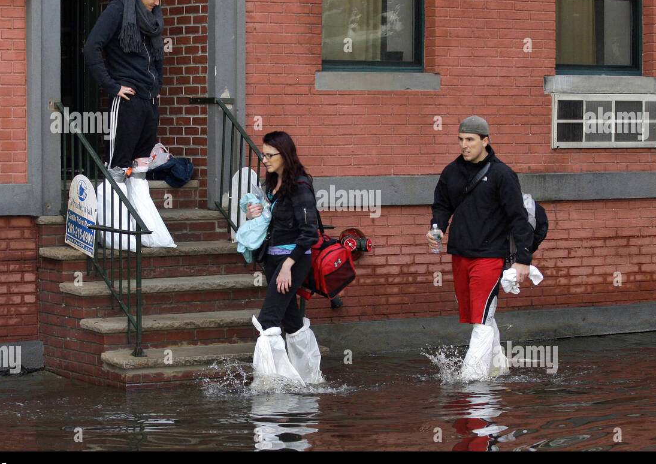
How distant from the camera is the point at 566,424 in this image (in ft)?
46.9

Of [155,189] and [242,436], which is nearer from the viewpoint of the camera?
[242,436]

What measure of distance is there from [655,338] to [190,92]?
16.0ft

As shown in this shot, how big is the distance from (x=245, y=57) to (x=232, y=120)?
78 centimetres

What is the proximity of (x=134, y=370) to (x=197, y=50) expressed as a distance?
4392mm

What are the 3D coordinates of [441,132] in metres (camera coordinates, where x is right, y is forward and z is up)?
(1.00, 20.85, 0.87)

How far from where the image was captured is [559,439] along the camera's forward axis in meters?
13.5

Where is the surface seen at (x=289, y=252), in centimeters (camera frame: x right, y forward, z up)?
(-26, 1603, -14)

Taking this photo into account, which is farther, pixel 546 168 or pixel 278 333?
pixel 546 168

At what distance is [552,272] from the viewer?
71.1 ft

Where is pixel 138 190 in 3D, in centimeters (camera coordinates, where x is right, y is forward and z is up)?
(-147, 1840, 32)

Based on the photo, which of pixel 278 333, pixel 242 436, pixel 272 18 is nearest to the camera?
pixel 242 436

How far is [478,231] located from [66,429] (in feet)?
12.4

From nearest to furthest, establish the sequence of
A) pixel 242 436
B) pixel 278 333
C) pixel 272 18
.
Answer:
1. pixel 242 436
2. pixel 278 333
3. pixel 272 18

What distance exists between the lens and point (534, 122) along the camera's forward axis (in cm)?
2155

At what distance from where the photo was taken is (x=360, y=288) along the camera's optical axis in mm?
20296

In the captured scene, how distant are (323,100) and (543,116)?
2.52 metres

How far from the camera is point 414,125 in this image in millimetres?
20634

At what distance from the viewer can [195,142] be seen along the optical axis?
20.3 m

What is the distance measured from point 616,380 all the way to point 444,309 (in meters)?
3.83

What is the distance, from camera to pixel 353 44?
20966 millimetres

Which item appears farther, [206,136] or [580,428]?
[206,136]

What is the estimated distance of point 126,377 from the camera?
53.6 ft
